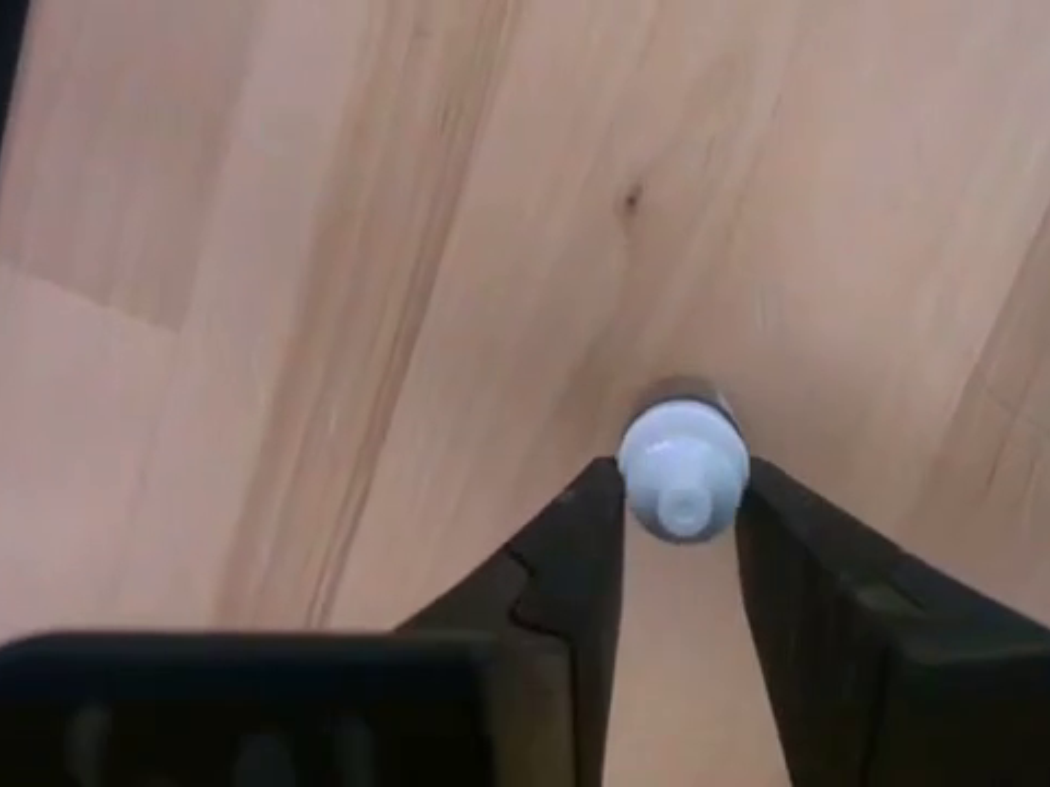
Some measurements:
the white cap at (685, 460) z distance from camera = 9.2 cm
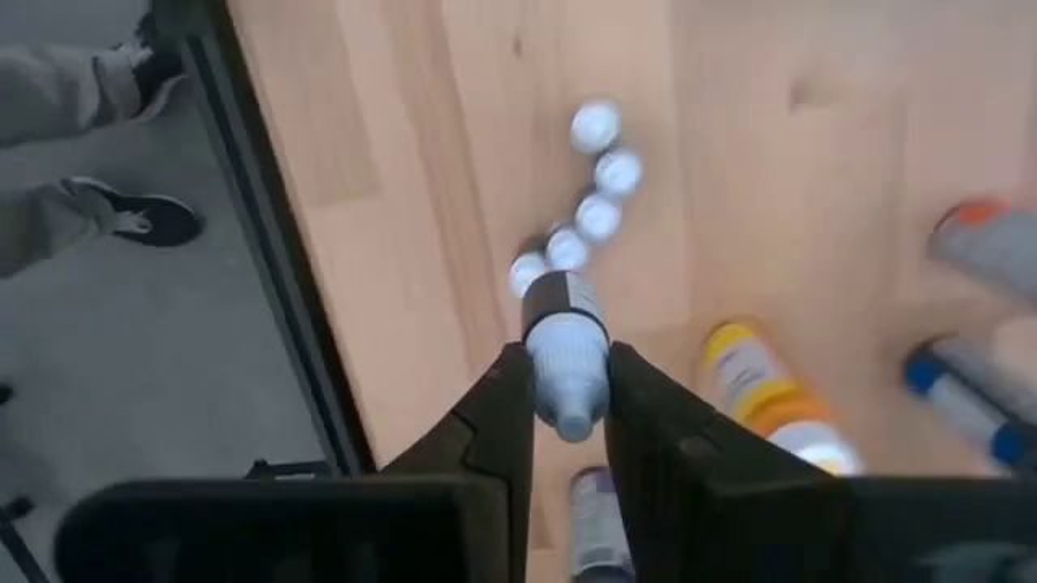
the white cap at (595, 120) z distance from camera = 19.9 cm
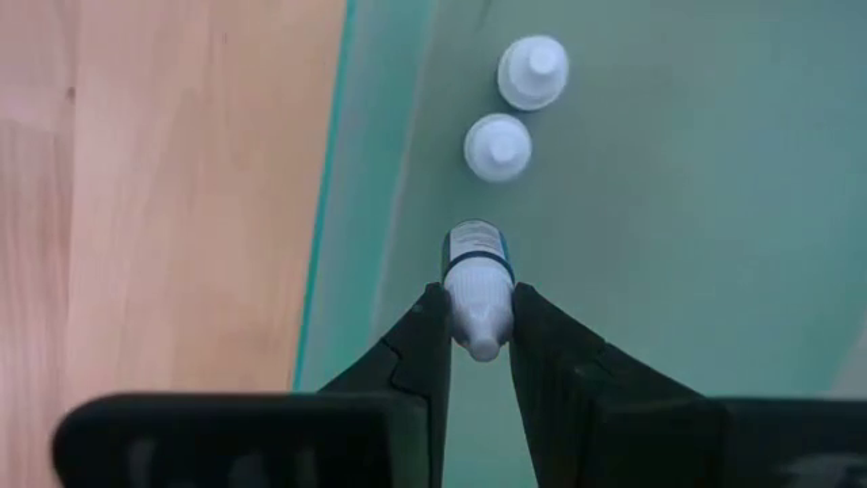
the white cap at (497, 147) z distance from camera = 13.5 cm
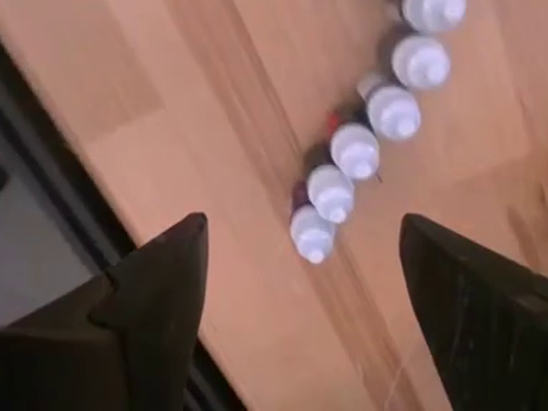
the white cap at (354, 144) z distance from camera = 16.2 cm
